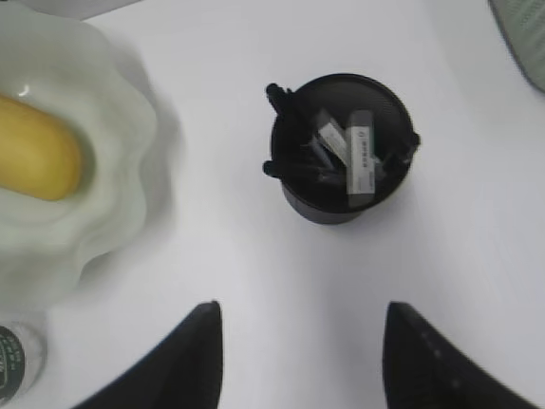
the pen holder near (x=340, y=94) left/right of gripper: right
the smooth yellow-orange oval mango left/right of gripper: left
the bottle left/right of gripper: left
vertical fingertip jog to the pen holder in wrist frame: 3.8cm up
